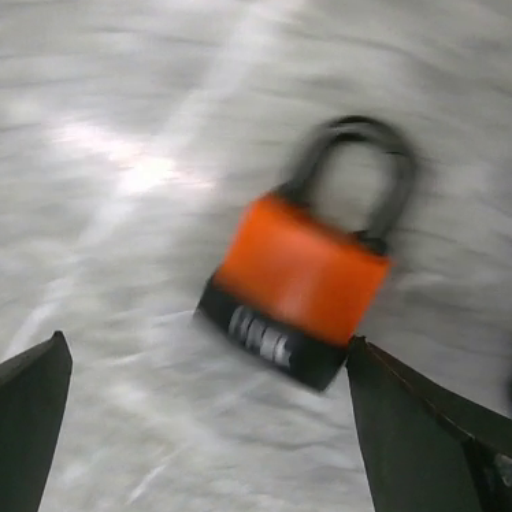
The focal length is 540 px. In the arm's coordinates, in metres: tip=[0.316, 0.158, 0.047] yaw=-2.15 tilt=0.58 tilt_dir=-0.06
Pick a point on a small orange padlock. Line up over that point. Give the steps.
Small orange padlock: at (293, 288)
Spot straight below the gripper: (214, 342)
Offset right in the image ≈ 0.022 m
Offset up in the image ≈ 0.019 m
Image right, in the arm's axes = (cos(yaw), sin(yaw)) = (cos(-2.15), sin(-2.15)) = (-0.547, -0.837)
Image up, in the arm's axes = (-sin(yaw), cos(yaw)) = (0.837, -0.547)
Move = offset right × image right + offset up × image up = 0.022 × (-0.547, -0.837) + 0.019 × (0.837, -0.547) = (0.004, -0.029) m
Goal = tip + move = (0.316, 0.158) + (0.004, -0.029) = (0.320, 0.129) m
Distance to move = √(0.004² + (-0.029)²) = 0.029 m
Already lined up (within 0.02 m)? 0.029 ≥ 0.02, so no
